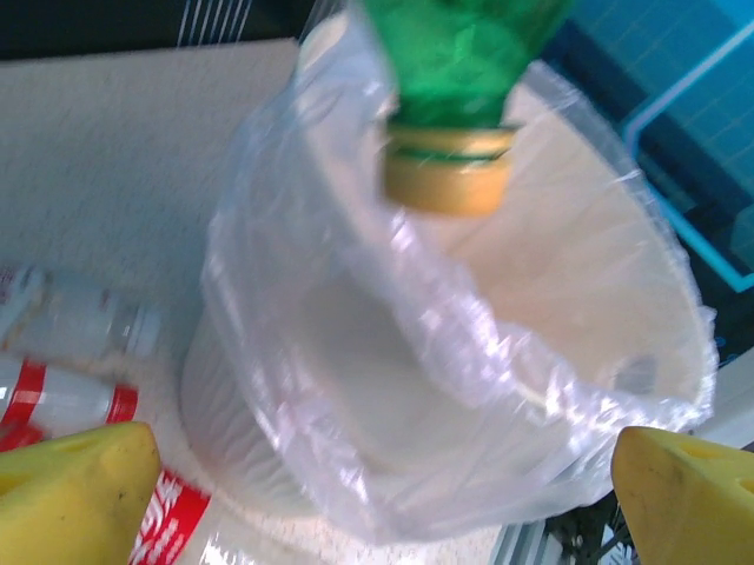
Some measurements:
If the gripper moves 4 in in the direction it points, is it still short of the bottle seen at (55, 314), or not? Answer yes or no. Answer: Yes.
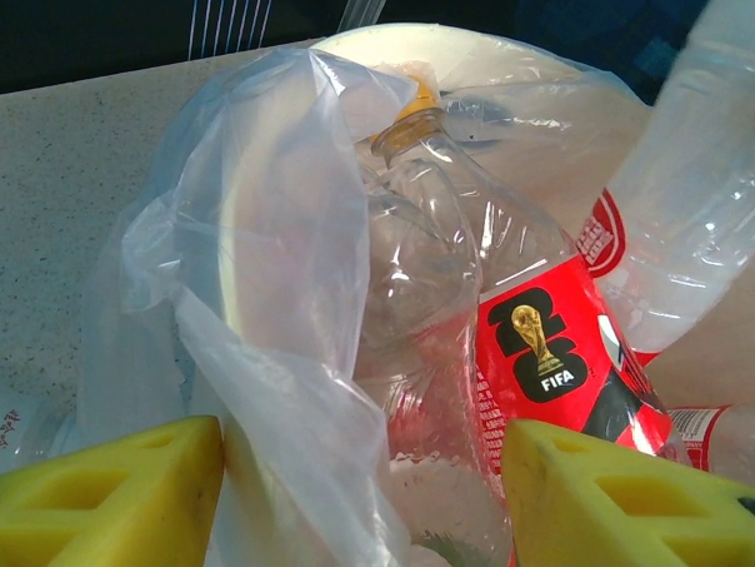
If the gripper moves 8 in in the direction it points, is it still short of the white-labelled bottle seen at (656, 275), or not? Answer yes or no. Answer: No.
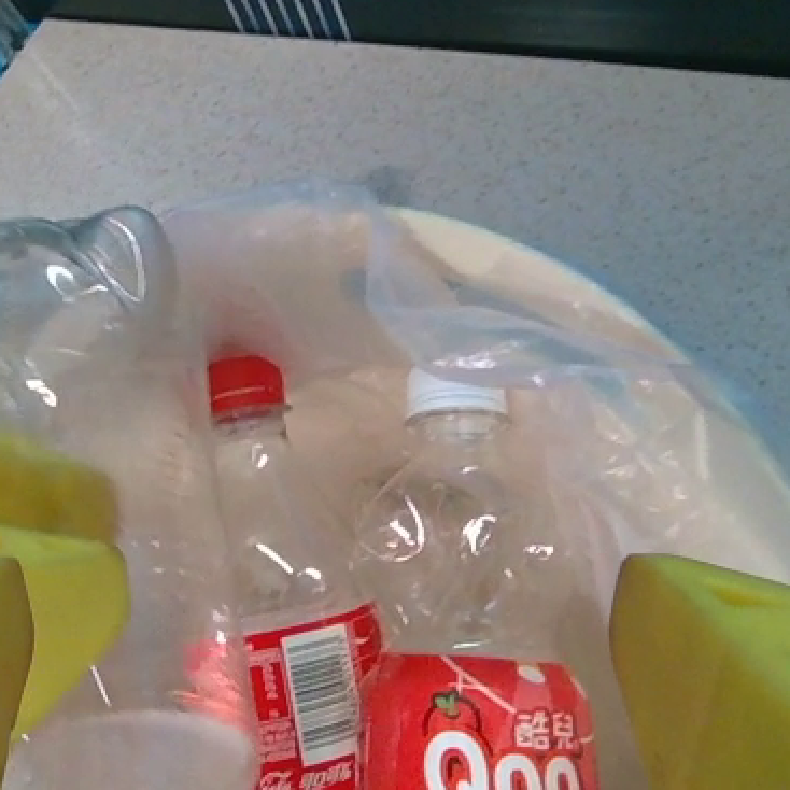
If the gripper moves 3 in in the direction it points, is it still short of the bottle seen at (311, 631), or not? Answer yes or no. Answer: Yes.
